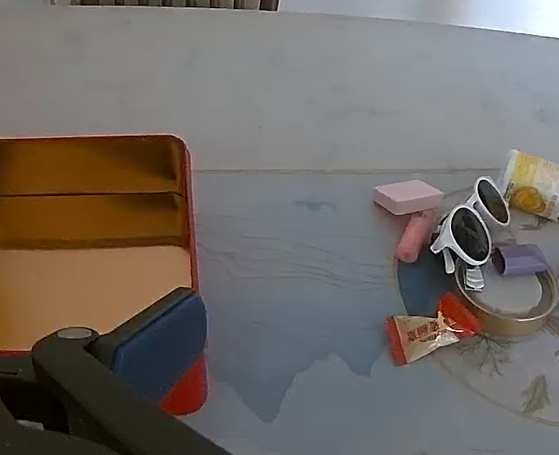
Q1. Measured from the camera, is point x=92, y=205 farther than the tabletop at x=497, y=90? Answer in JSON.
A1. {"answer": false}

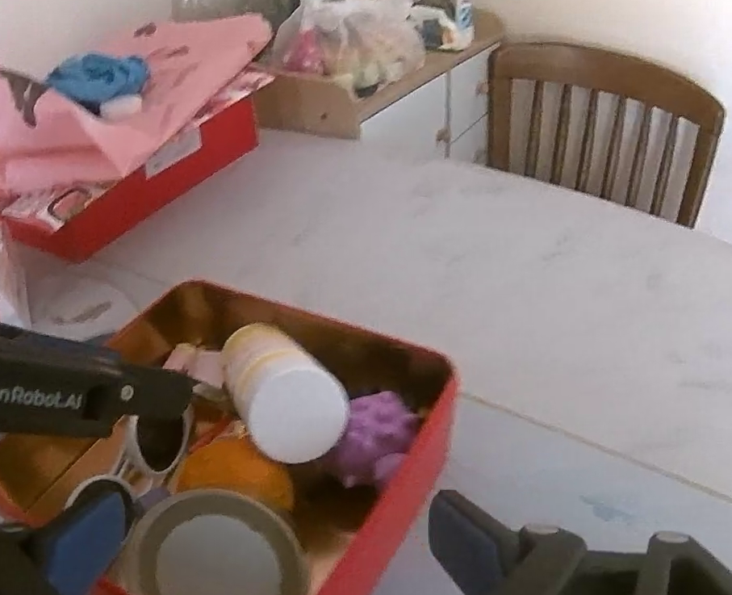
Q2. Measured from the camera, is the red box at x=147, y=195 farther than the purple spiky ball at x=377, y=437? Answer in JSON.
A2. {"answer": true}

